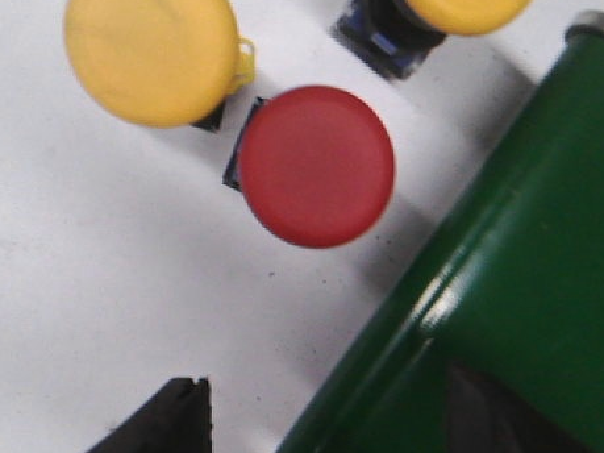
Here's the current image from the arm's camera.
**Question:** Facing the same way as the lens, would the yellow button at 158,53 be off to your right or left?
**Answer:** left

**Question:** Because of the yellow button at 158,53, which side of the frame is the risky lane, left or right?
**Answer:** left

